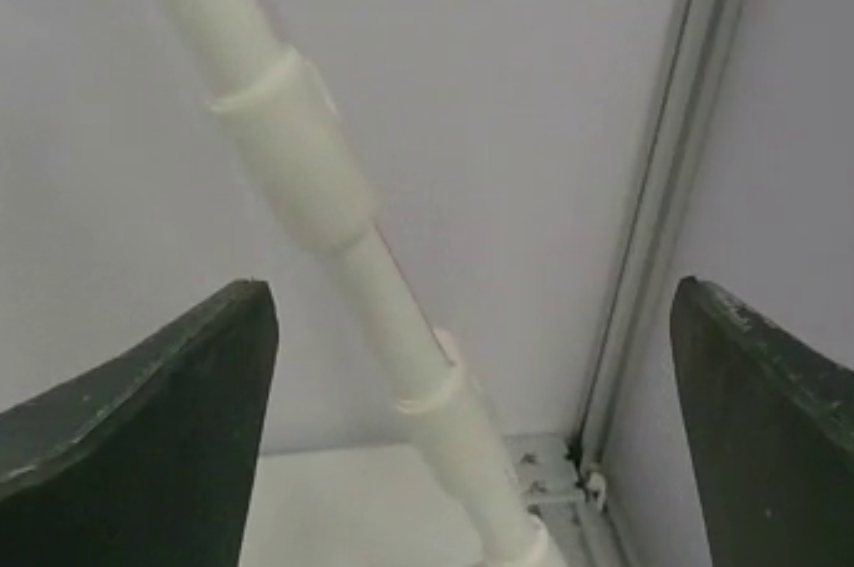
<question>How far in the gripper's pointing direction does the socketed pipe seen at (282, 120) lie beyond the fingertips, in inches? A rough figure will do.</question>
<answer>Approximately 5 in</answer>
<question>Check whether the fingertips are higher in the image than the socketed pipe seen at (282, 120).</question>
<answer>No</answer>
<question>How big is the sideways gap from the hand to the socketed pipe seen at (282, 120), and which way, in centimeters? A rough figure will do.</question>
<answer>5 cm to the left</answer>
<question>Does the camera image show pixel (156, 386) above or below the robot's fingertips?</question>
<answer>Below</answer>
